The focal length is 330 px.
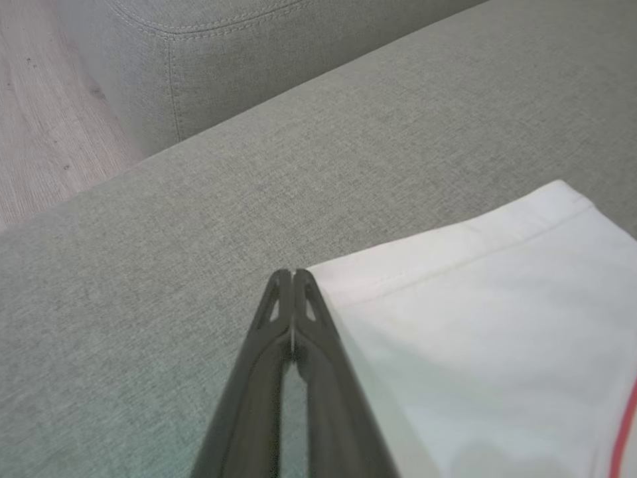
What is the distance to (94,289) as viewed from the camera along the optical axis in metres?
0.123

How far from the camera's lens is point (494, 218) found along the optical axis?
0.147 metres

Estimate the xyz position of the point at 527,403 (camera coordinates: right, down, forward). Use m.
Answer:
(0.071, 0.056, 0.111)

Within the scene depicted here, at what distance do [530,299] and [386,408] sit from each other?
2.78 inches

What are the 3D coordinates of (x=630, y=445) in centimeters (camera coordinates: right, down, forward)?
(10.3, 6.8, 10.6)

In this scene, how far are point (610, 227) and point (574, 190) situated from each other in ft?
0.072

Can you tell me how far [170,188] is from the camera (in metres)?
0.153

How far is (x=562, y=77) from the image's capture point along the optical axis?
199mm

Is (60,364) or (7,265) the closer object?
(60,364)

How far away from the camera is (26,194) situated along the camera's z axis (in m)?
0.537

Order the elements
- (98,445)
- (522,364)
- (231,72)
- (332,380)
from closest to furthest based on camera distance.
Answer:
(332,380), (98,445), (522,364), (231,72)

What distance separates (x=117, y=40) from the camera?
27.3 cm

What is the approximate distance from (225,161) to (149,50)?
0.185 meters

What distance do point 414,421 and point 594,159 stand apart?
0.156 m

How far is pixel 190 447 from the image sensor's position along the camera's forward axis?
9.8 cm

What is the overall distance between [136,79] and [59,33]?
713mm

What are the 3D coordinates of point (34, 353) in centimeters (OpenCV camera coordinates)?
(-10.8, 4.3, 10.9)

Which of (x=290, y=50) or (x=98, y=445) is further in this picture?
(x=290, y=50)

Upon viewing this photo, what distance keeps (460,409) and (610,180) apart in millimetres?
134

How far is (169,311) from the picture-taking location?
0.120 meters

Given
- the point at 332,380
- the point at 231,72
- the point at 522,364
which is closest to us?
the point at 332,380

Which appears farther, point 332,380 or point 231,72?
point 231,72

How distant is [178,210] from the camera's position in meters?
0.145
